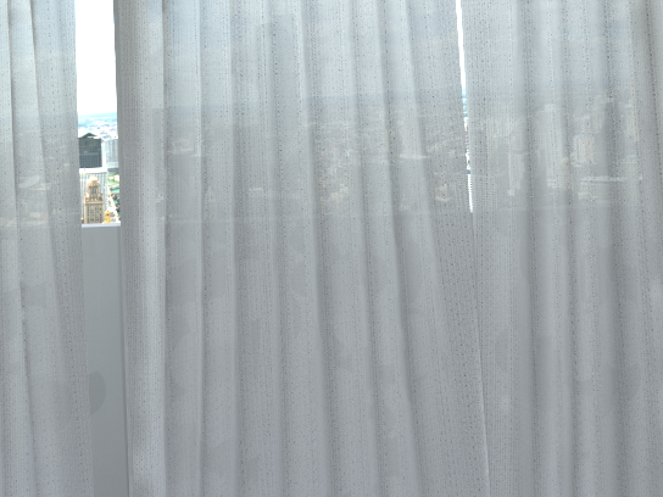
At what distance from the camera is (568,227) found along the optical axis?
119 inches

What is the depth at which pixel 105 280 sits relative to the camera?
3681 millimetres

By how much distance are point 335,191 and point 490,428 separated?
2.64 feet

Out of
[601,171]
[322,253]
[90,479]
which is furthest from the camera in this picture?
[90,479]

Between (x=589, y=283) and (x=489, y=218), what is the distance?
33cm

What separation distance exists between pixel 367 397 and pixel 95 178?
118 centimetres

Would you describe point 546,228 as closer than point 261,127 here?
Yes

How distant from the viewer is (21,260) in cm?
359

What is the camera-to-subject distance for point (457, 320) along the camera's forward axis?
3.15 meters

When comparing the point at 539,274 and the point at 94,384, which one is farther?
the point at 94,384

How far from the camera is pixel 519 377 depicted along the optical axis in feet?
10.3

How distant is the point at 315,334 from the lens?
131 inches

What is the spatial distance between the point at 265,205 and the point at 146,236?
0.41m

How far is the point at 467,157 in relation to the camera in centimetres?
332

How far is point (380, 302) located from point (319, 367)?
27cm

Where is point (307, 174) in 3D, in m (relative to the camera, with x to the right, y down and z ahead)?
(-0.07, -0.22, 3.30)

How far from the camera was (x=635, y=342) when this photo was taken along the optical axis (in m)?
3.00

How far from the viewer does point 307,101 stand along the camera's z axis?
3.21 metres

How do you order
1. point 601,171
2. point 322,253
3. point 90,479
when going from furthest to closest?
point 90,479
point 322,253
point 601,171

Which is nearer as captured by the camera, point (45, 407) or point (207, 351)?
point (207, 351)

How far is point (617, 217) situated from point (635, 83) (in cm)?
38

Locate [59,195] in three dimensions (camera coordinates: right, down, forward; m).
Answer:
(-0.89, -0.18, 3.59)

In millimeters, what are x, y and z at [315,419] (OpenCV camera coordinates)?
(-47, 505, 3358)
